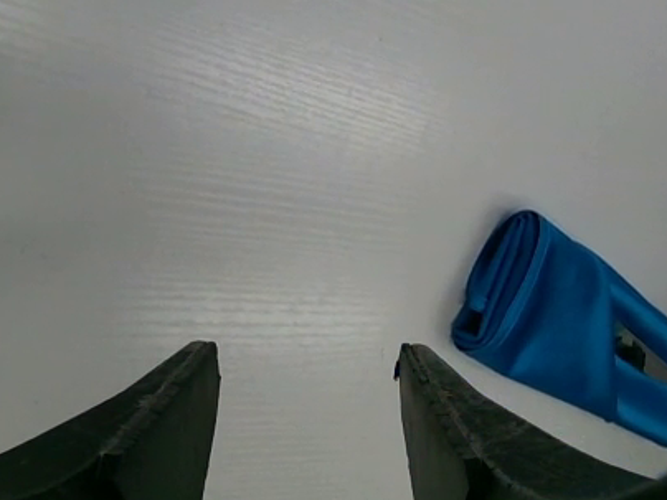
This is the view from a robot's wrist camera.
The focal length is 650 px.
Question: Say the depth of pixel (70, 349).
A: 25.9 cm
B: 17.2 cm
Answer: A

Question: Find the depth of pixel (598, 76).
A: 74.3 cm
B: 36.5 cm
C: 151.2 cm
Answer: B

Question: Who's farther from the camera here, pixel (83, 30) or pixel (451, 339)?
A: pixel (83, 30)
B: pixel (451, 339)
Answer: B

Question: Which is further off, pixel (56, 132) or pixel (558, 269)?
A: pixel (56, 132)
B: pixel (558, 269)
Answer: B

